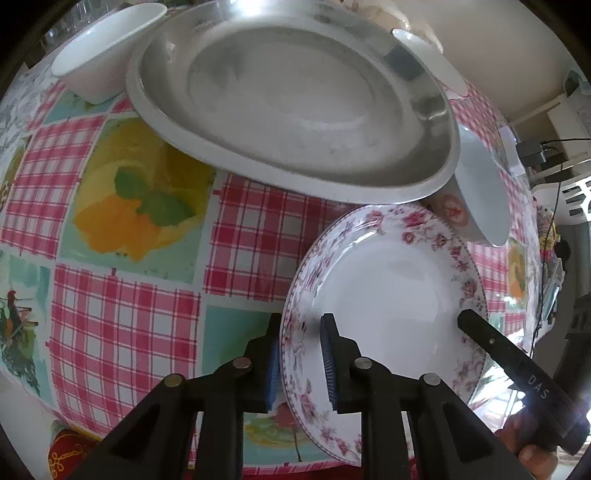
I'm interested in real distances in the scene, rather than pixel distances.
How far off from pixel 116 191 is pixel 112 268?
0.05 m

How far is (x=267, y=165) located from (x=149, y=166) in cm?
10.2

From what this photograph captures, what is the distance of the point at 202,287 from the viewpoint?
4.77 inches

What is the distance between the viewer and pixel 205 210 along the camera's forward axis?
12.6cm

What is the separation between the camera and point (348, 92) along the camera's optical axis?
0.458ft

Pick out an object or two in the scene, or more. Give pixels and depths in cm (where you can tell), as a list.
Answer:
- steel plate [291,92]: 12.3 cm
- plain white bowl [99,55]

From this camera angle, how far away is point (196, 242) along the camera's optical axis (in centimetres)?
12.3

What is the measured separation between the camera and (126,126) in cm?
11.3

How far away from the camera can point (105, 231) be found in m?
0.11

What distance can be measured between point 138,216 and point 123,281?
0.04 m

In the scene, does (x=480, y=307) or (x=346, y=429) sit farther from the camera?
(x=480, y=307)

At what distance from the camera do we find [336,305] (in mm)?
137

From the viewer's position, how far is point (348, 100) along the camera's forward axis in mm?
138

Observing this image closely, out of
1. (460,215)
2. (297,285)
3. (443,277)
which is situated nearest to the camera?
(297,285)

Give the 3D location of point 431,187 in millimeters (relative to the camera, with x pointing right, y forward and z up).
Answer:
(70, 101, 38)

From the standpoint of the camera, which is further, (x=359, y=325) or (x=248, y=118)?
(x=359, y=325)

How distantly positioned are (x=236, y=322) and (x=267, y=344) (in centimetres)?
3.9

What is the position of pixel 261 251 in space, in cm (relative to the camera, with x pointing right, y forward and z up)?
(-2.2, 13.4, 0.5)
